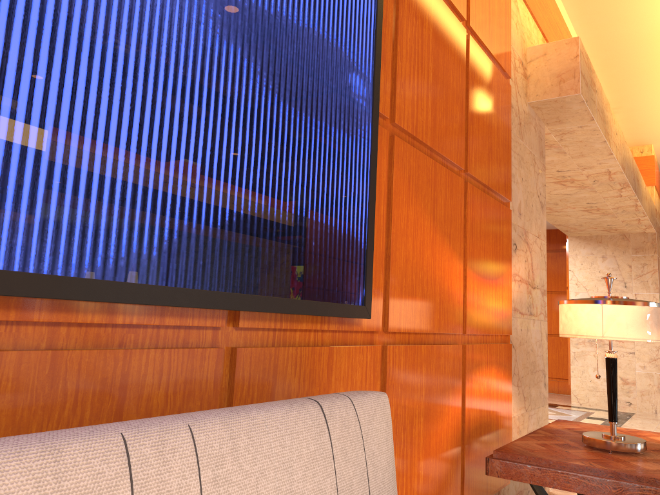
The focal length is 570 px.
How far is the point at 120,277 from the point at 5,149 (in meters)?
0.30

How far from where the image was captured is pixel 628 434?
9.99 feet

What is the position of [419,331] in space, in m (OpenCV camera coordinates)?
(0.36, 0.43, 2.31)

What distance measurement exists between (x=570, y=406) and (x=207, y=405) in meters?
8.90

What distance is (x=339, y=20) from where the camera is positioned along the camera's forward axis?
1.81 meters

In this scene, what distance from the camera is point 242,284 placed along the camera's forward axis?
1.38 meters

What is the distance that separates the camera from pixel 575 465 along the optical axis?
2.27 m

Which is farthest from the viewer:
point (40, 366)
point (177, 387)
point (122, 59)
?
point (177, 387)

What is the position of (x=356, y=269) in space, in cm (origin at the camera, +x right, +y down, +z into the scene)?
(8, 14, 182)

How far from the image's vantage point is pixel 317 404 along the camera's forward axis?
129 centimetres

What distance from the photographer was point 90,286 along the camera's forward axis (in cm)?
103

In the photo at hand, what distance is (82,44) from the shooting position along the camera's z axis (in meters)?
1.05

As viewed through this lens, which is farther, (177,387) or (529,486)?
(529,486)

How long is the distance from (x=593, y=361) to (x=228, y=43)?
30.5ft

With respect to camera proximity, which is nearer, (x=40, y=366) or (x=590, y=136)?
(x=40, y=366)

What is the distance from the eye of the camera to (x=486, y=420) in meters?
2.91

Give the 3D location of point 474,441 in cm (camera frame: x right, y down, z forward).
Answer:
(69, 105, 275)

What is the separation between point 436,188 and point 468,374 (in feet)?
3.03

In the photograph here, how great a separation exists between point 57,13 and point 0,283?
481mm

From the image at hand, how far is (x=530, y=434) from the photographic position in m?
2.88

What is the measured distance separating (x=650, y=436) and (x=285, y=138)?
2.68m

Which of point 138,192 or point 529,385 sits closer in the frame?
point 138,192

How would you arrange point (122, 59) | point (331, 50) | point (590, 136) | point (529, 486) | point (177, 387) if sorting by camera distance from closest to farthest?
1. point (122, 59)
2. point (177, 387)
3. point (331, 50)
4. point (529, 486)
5. point (590, 136)
